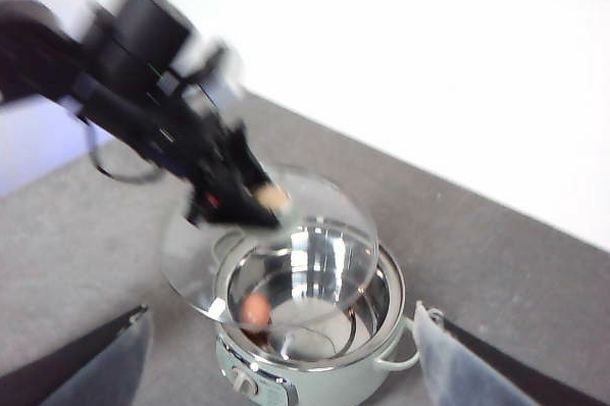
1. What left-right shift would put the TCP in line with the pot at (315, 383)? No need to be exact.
Right by 0.03 m
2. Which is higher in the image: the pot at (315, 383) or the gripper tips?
The gripper tips
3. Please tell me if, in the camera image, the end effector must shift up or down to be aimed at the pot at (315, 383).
Down
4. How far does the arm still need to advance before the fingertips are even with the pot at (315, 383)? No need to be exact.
~0.29 m
